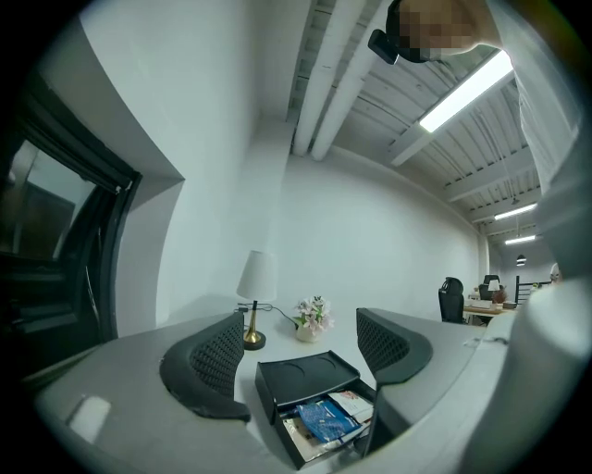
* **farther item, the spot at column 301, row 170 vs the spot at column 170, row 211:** the spot at column 301, row 170
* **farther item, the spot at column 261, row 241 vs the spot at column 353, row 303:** the spot at column 353, row 303
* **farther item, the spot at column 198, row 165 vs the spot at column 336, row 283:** the spot at column 336, row 283
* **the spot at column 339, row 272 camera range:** 4.3 feet
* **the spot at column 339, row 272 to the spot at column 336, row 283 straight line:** 0.4 feet
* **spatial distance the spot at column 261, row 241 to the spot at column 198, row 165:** 2.2 feet
